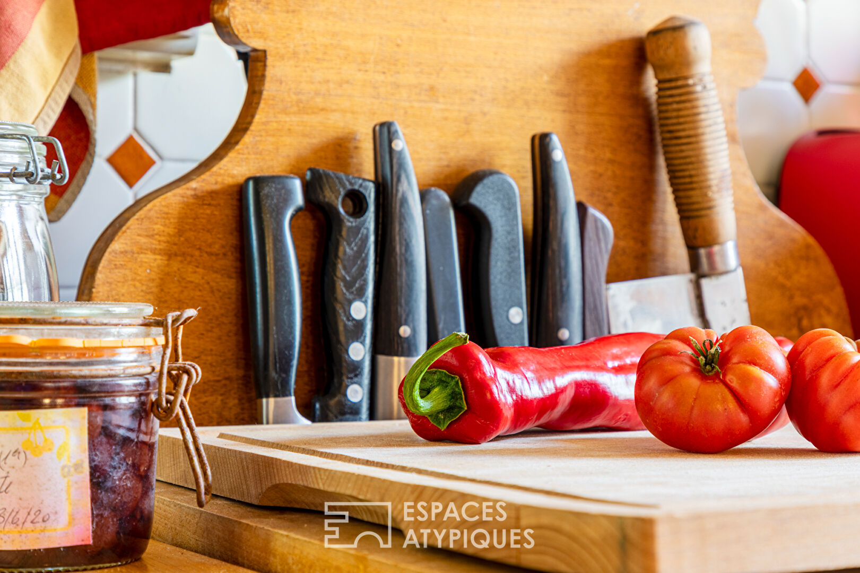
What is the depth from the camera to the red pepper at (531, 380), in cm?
87.4
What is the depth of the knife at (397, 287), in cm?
96.7
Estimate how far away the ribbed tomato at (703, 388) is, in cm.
83.4
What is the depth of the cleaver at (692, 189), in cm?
105.9
